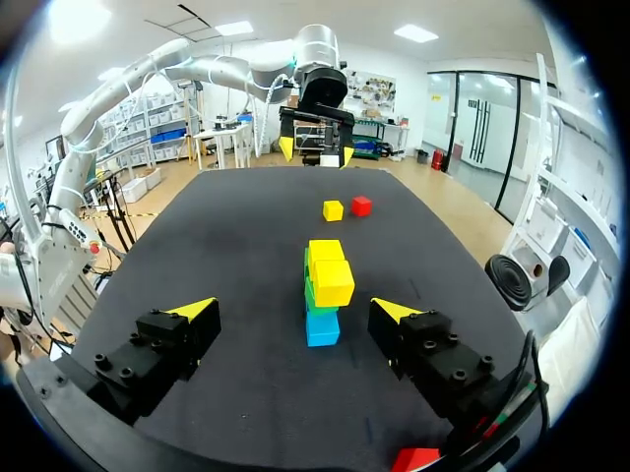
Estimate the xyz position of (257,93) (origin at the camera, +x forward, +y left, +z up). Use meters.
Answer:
(0.453, 0.115, 0.353)

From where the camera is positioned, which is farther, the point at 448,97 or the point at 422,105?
the point at 422,105

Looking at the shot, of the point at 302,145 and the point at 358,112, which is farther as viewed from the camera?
the point at 358,112

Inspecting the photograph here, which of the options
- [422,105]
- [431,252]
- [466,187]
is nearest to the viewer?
[431,252]

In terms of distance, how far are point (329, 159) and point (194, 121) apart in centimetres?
299.5

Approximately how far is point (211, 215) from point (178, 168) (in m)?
3.66

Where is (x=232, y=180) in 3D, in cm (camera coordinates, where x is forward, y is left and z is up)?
(58.3, 20.4, 14.3)

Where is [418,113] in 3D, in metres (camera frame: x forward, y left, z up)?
(3.826, -2.795, 2.752)

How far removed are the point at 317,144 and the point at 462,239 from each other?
2.84 m

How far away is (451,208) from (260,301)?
9.175 feet

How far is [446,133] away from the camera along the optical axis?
3360 mm

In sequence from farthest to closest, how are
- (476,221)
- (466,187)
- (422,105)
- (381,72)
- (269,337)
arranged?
(422,105)
(381,72)
(466,187)
(476,221)
(269,337)

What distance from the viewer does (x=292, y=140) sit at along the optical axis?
12.20 inches

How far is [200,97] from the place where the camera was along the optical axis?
3256 millimetres

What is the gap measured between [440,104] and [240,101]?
4.34 meters

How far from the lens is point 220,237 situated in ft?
1.16

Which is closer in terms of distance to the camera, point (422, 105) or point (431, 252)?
point (431, 252)

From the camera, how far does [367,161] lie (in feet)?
12.04

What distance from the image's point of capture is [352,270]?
11.59 inches

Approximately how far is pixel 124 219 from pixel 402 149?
483.7 centimetres

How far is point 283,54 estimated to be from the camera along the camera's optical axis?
1.123ft

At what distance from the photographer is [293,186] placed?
547mm

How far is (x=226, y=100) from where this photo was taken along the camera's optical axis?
343.9cm
